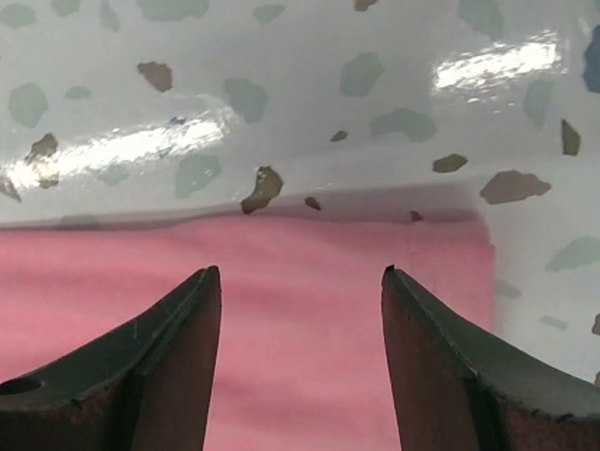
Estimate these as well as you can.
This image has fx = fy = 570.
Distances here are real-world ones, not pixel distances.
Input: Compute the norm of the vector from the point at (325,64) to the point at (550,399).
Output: 120 mm
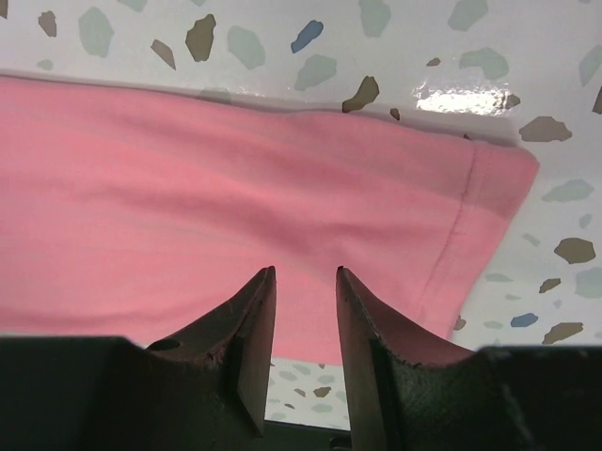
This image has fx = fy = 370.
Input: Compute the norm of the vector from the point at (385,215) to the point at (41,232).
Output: 229 mm
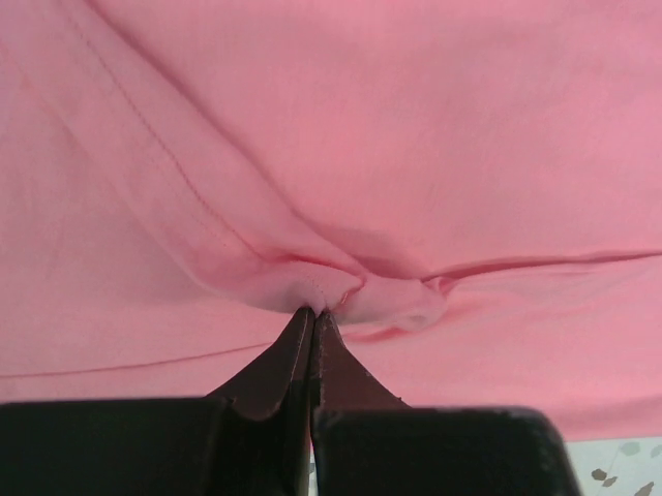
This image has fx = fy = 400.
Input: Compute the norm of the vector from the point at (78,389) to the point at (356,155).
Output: 166 mm
